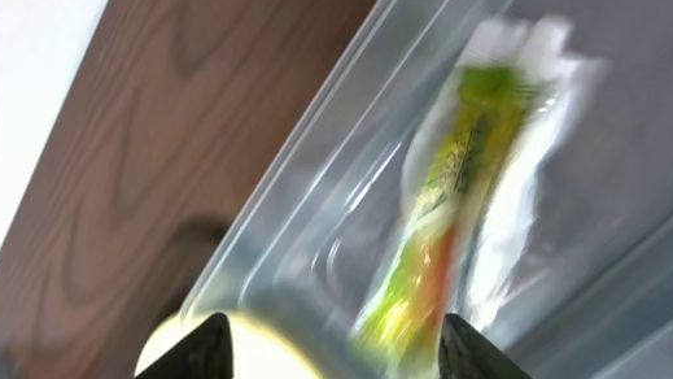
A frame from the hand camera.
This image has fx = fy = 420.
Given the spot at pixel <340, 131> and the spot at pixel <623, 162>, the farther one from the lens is the spot at pixel <340, 131>.
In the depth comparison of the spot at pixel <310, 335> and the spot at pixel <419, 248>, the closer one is the spot at pixel <419, 248>.
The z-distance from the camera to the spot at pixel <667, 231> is 0.18 m.
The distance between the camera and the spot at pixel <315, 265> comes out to 0.26 m.
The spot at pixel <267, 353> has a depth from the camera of 0.27 m.
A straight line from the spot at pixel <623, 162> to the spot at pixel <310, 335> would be 0.19 m long.
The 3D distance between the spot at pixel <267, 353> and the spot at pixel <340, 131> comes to 0.15 m.
